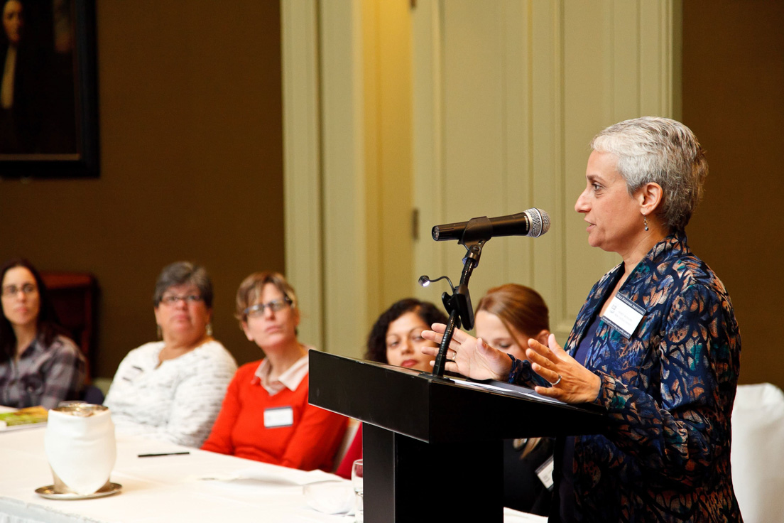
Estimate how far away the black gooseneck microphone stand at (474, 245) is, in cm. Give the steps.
Edge pixels: (487, 217), (432, 373)
Real span across the view ~ 30.8 cm
Apparent span = sqrt((487 - 432)**2 + (373 - 217)**2) = 165 px
Focal length ~ 2180 px
Distance from the camera = focal length * real span / apparent span = 2180 * 30.8 / 165 = 406.9 cm
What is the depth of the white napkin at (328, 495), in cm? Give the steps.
Edge pixels: (304, 497), (354, 497)
Real span across the view ~ 10.5 cm
Apparent span = 354 - 304 = 50 px
Distance from the camera = focal length * real span / apparent span = 2180 * 10.5 / 50 = 457.8 cm
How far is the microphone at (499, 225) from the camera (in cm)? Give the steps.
Edge pixels: (432, 228), (550, 221)
Real span across the view ~ 22.4 cm
Apparent span = sqrt((550 - 432)**2 + (228 - 221)**2) = 118 px
Distance from the camera = focal length * real span / apparent span = 2180 * 22.4 / 118 = 413.8 cm
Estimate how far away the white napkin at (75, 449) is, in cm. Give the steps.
Edge pixels: (80, 404), (80, 495)
Real span across the view ~ 19.5 cm
Apparent span = 495 - 404 = 91 px
Distance from the camera = focal length * real span / apparent span = 2180 * 19.5 / 91 = 467.1 cm
